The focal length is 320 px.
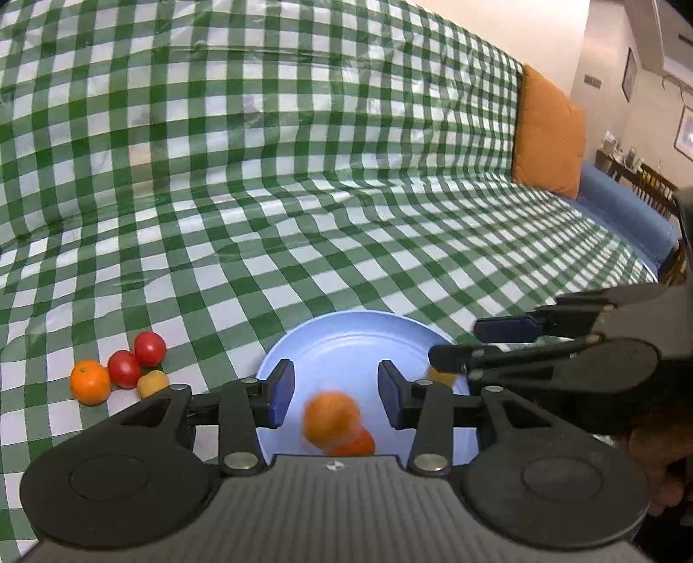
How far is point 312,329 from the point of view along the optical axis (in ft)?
0.953

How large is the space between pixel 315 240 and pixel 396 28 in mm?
511

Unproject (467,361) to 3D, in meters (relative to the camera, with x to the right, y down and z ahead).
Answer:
(0.073, 0.041, 0.170)

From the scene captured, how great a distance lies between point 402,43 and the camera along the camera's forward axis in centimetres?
52.7

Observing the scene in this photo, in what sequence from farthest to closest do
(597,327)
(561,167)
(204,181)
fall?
(561,167) → (204,181) → (597,327)

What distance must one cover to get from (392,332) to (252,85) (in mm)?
434

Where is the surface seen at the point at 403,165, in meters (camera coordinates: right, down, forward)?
(0.144, -0.274, 0.669)

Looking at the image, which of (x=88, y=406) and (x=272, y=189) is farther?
(x=272, y=189)

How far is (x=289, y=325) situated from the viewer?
31.6cm

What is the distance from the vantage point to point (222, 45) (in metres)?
0.367

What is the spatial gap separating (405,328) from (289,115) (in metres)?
0.408

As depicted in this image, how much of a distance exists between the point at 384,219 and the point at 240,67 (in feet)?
1.146

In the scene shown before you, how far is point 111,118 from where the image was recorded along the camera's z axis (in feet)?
1.065

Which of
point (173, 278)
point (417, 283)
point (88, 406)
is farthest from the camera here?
point (417, 283)

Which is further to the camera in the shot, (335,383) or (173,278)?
(173,278)

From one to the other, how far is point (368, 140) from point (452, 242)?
0.274 m

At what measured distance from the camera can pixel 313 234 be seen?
44.4 cm

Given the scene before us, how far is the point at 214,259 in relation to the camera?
0.368 m

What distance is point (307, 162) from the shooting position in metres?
0.562

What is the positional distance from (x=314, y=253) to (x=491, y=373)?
0.309 metres

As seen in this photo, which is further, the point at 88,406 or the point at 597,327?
the point at 88,406

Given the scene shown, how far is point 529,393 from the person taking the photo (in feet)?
0.348

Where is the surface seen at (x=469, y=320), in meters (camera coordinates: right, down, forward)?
(0.163, 0.039, 0.375)
